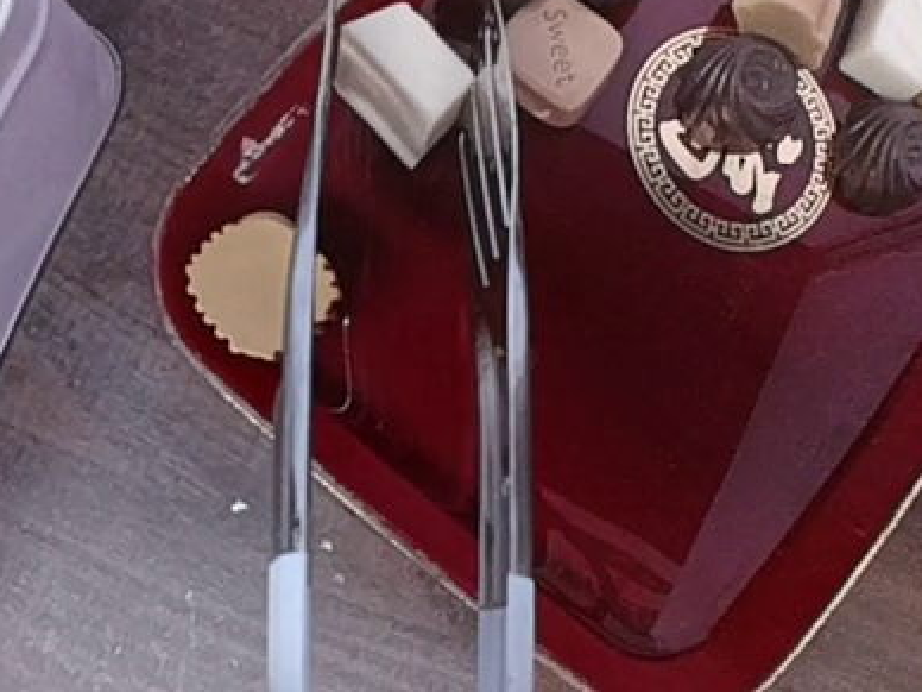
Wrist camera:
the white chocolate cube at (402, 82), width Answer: 3 cm
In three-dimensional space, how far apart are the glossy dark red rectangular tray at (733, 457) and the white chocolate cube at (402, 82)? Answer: 11 cm
